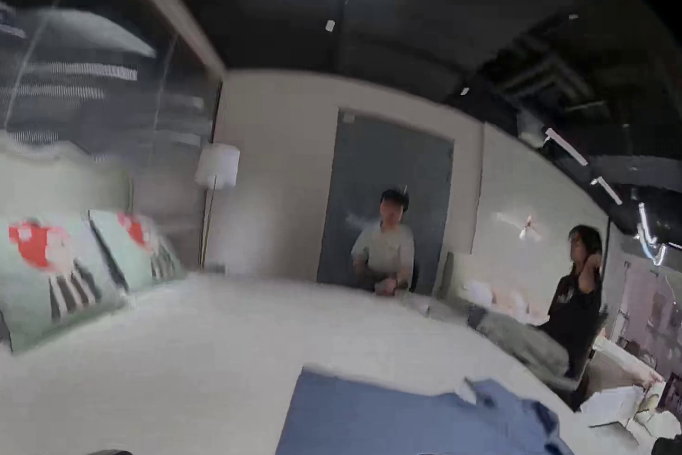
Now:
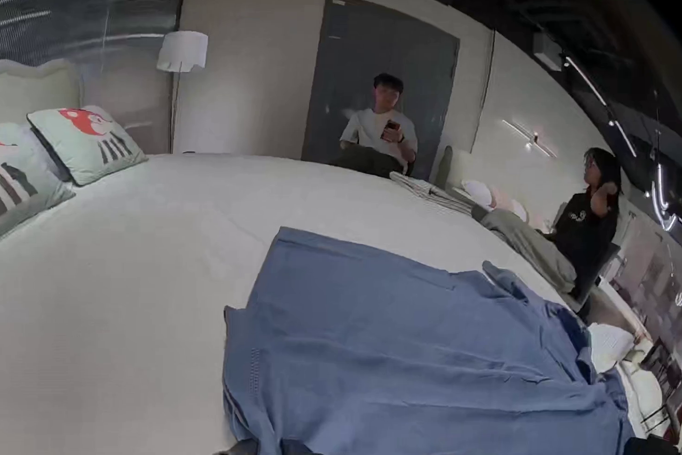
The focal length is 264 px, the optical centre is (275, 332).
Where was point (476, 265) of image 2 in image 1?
[458, 383]
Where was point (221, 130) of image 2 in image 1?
[247, 244]
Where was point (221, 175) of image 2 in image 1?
[253, 304]
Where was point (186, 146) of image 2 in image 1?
[217, 256]
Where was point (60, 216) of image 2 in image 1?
[121, 323]
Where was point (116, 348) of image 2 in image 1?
[198, 449]
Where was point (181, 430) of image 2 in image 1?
out of view
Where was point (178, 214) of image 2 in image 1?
[225, 345]
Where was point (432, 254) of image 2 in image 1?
[421, 377]
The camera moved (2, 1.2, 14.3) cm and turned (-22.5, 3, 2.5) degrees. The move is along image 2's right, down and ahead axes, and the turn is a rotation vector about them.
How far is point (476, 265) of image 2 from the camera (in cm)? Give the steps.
Same point in image 1: (458, 383)
Lens distortion: too large to triangulate
Estimated depth ≈ 43.4 cm
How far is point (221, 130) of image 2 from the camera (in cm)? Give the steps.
Same point in image 1: (247, 244)
Lens distortion: too large to triangulate
Estimated depth ≈ 210.1 cm
